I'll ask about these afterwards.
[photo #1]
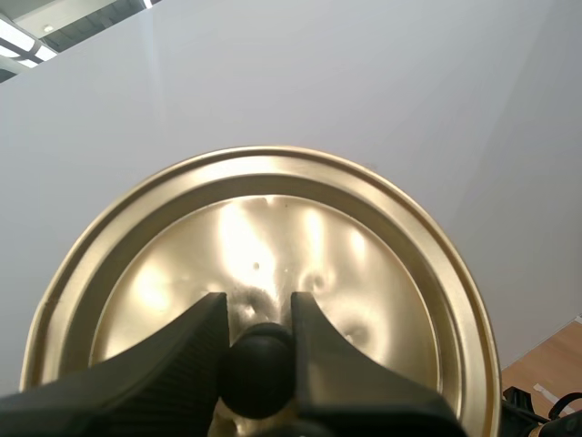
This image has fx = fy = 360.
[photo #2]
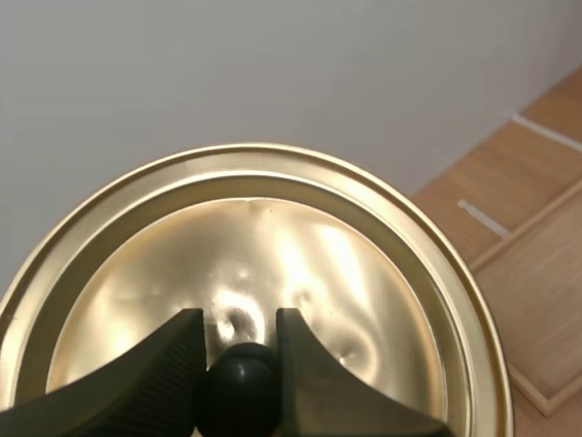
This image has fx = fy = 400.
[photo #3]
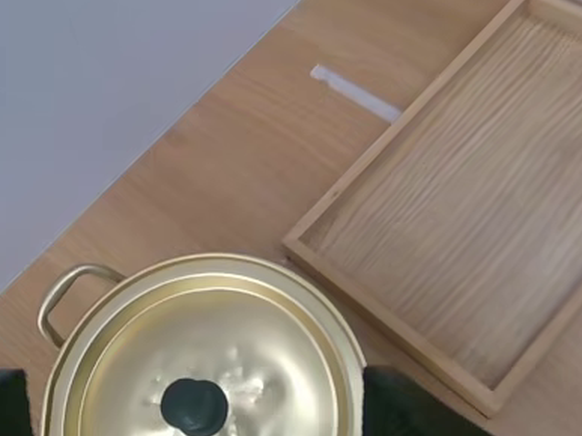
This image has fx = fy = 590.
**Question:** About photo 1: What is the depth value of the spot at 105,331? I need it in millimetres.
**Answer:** 141 mm.

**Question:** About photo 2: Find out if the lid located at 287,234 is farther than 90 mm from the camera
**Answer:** Yes.

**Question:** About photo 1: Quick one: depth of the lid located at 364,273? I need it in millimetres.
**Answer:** 145 mm.

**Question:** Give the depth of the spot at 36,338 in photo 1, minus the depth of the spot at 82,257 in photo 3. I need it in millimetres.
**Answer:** -296 mm.

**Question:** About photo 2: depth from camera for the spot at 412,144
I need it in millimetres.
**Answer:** 544 mm.

